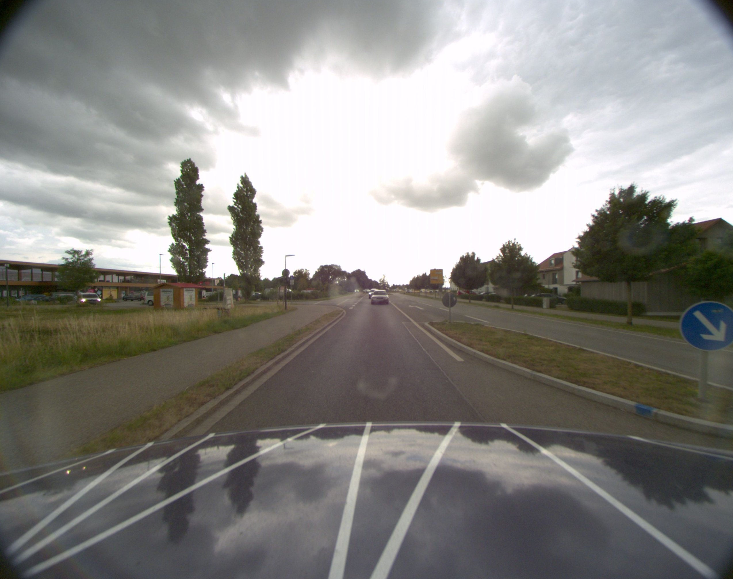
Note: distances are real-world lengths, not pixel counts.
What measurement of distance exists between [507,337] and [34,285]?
90.7 metres

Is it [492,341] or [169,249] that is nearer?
[492,341]

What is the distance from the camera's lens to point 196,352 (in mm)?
7251

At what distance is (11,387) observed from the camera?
462 cm

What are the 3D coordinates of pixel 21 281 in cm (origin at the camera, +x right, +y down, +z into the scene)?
(-7042, -161, 5428)

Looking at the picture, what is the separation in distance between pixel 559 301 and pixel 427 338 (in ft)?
112

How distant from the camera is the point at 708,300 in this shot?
1877 cm

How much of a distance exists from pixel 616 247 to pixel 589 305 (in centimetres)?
1338

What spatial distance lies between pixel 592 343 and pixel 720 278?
709 inches

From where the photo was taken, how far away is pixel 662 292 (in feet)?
62.0

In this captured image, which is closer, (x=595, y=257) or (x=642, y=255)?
(x=642, y=255)

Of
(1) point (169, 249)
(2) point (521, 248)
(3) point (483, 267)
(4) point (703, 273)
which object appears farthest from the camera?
(3) point (483, 267)

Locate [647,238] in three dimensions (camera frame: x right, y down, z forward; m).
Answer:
(13.39, -2.41, 12.33)

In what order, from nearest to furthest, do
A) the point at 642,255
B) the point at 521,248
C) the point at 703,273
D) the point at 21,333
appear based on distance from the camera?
the point at 642,255, the point at 21,333, the point at 703,273, the point at 521,248

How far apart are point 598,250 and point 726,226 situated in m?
35.4

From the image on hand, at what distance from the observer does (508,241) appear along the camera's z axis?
2559 centimetres

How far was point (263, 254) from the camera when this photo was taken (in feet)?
107

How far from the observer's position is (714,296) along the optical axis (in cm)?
1741

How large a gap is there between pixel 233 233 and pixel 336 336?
26.9 m

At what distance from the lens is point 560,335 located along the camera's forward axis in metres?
9.30

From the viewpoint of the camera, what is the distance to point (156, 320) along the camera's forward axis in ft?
55.4

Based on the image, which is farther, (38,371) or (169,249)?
(169,249)

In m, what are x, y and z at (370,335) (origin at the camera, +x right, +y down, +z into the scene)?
(0.13, 1.65, 9.25)
